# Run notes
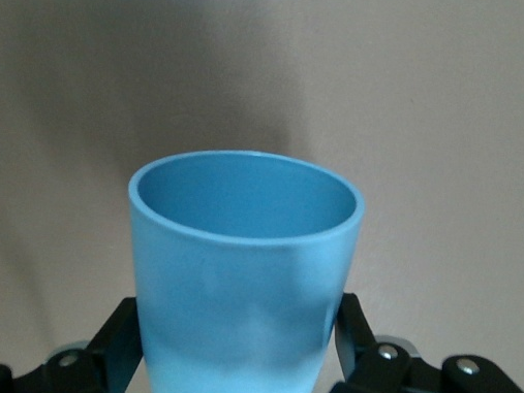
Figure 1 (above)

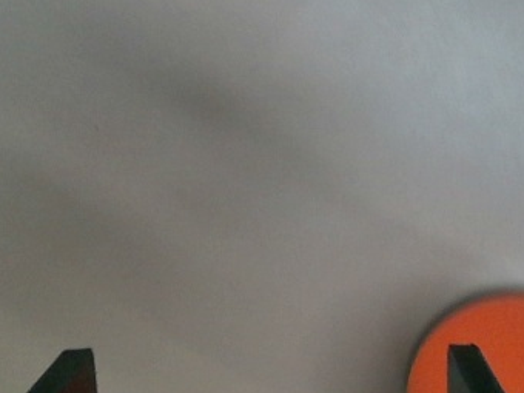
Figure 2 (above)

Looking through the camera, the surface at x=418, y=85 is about 46.9 centimeters away.
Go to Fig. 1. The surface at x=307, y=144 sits 21.7 centimeters from the camera.
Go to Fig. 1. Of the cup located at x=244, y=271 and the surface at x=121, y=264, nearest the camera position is the cup located at x=244, y=271.
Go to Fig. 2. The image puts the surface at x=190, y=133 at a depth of 50.8 centimeters.
